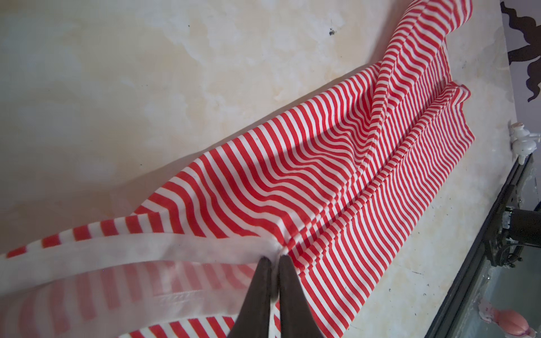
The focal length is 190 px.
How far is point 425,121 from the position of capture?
0.815 ft

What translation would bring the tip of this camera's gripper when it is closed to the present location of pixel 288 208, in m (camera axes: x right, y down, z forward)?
(0.013, -0.017, 0.055)

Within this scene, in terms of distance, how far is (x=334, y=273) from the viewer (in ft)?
0.62

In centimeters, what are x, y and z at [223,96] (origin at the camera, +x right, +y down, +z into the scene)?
(-3.7, -4.8, 14.2)

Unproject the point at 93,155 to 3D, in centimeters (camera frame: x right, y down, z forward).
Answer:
(-10.3, -0.5, 10.8)

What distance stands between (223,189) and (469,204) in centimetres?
45.4

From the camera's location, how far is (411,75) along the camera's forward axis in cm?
24.2

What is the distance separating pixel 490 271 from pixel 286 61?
55.1 centimetres

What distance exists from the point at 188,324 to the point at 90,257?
71 mm

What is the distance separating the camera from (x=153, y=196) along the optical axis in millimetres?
117

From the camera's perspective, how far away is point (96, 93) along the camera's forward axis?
10.9 centimetres

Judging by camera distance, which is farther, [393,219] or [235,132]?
[393,219]

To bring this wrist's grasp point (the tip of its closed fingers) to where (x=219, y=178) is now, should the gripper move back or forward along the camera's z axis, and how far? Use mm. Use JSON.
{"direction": "forward", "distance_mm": 43}

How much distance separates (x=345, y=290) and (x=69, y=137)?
0.807 ft

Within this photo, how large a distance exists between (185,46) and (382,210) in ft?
0.81

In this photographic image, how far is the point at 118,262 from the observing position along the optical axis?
4.16 inches

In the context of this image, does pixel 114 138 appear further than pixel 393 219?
No

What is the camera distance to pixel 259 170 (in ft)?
0.50

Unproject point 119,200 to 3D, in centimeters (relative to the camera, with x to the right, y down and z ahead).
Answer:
(-9.2, 2.0, 11.4)

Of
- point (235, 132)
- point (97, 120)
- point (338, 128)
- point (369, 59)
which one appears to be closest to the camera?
point (97, 120)

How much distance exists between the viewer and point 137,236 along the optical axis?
108mm

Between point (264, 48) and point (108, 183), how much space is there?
0.14m

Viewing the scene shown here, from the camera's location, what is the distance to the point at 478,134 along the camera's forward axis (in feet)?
1.21

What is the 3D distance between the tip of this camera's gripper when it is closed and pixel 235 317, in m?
0.07

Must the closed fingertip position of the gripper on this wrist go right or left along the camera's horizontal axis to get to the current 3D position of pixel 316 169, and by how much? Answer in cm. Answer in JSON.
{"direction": "right", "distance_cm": 4.0}

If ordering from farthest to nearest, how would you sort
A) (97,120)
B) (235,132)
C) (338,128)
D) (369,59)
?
(369,59)
(338,128)
(235,132)
(97,120)

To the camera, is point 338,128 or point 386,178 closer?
point 338,128
